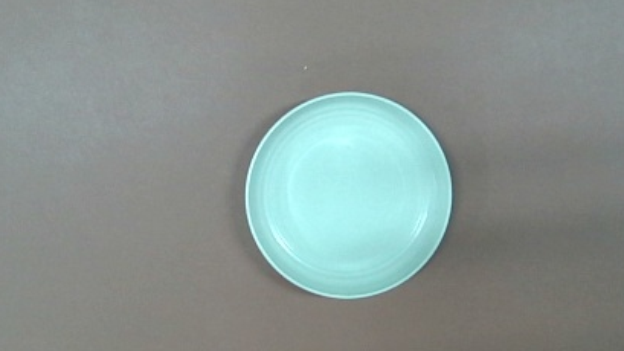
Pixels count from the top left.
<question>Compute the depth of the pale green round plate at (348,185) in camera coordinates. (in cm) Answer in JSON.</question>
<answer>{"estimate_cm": 53.5}</answer>
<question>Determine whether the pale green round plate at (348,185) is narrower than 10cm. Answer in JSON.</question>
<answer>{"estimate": false}</answer>
